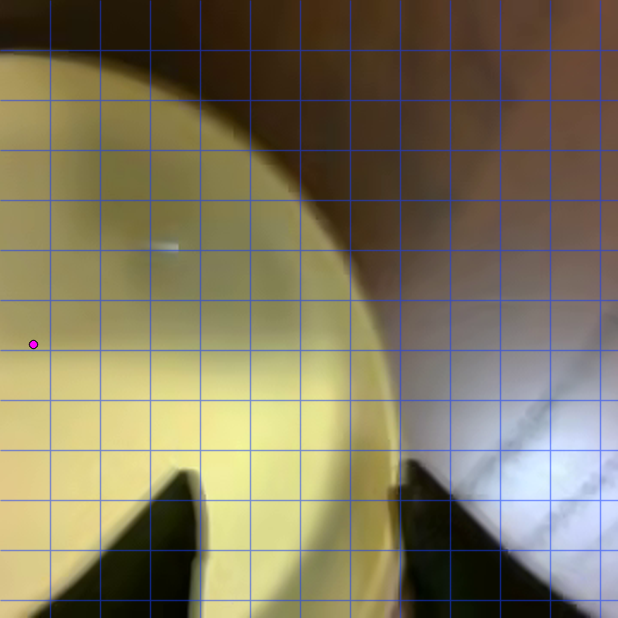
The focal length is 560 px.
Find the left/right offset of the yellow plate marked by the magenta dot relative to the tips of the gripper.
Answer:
Left by 0.067m.
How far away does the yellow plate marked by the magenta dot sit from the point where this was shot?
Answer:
0.149m.
